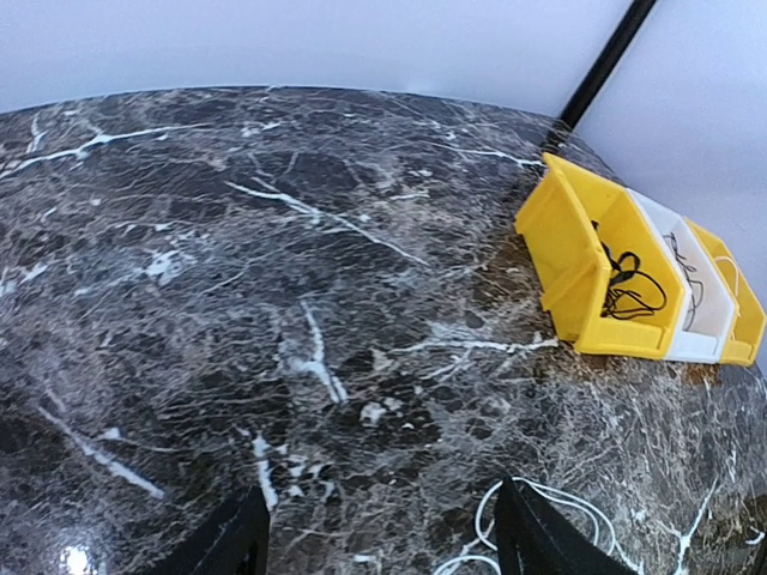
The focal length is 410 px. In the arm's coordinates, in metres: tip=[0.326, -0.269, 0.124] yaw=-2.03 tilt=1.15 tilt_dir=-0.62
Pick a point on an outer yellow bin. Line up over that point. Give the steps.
Outer yellow bin: pixel (571, 198)
Going straight down, the gripper lands at: (307, 540)
Offset right in the picture ≈ 0.178 m
Offset up in the picture ≈ 0.234 m
Picture right, in the arm's axes = (cos(yaw), sin(yaw)) = (cos(-2.03), sin(-2.03)) = (-0.443, -0.896)
Picture up, in the arm's axes = (-sin(yaw), cos(yaw)) = (0.896, -0.443)
Move = offset right · picture right + offset up · picture up = 0.178 · (-0.443, -0.896) + 0.234 · (0.896, -0.443) = (0.131, -0.263) m
Goal = tip + move = (0.326, -0.269) + (0.131, -0.263) = (0.457, -0.532) m
Length of the move = √(0.131² + (-0.263)²) = 0.294 m
Lined up before the move (within 0.02 m)? 0.294 ≥ 0.02, so no
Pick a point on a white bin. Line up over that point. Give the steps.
White bin: pixel (704, 324)
Going straight down, the gripper lands at: (307, 540)
Offset right in the picture ≈ 0.397 m
Offset up in the picture ≈ 0.173 m
Picture right, in the arm's axes = (cos(yaw), sin(yaw)) = (cos(-2.03), sin(-2.03)) = (-0.443, -0.896)
Picture up, in the arm's axes = (-sin(yaw), cos(yaw)) = (0.896, -0.443)
Move = offset right · picture right + offset up · picture up = 0.397 · (-0.443, -0.896) + 0.173 · (0.896, -0.443) = (-0.021, -0.432) m
Goal = tip + move = (0.326, -0.269) + (-0.021, -0.432) = (0.305, -0.701) m
Length of the move = √((-0.021)² + (-0.432)²) = 0.433 m
Lined up before the move (within 0.02 m)? 0.433 ≥ 0.02, so no
